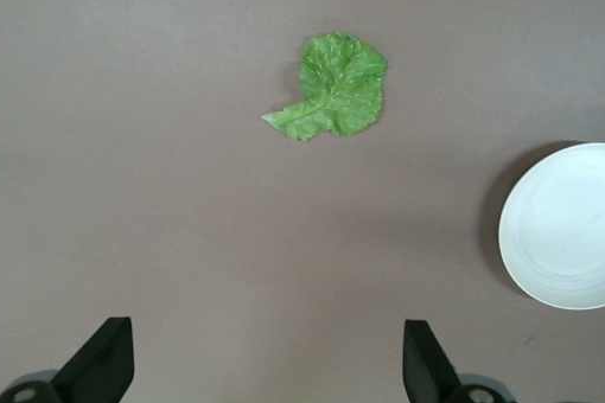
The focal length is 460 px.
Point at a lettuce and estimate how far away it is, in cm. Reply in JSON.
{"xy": [342, 69], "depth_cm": 58.5}
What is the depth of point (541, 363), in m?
0.660
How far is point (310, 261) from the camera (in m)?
0.647
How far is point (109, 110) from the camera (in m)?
0.618
